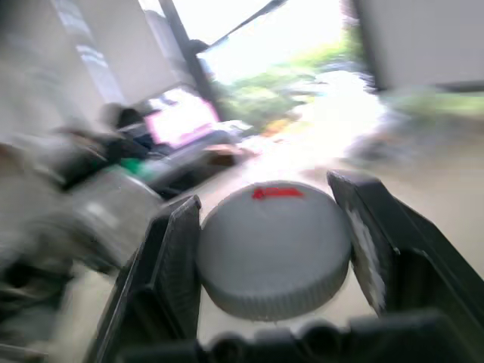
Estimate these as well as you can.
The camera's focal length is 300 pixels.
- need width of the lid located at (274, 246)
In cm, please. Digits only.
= 4.2
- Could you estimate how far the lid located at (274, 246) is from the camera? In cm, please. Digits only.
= 8.2
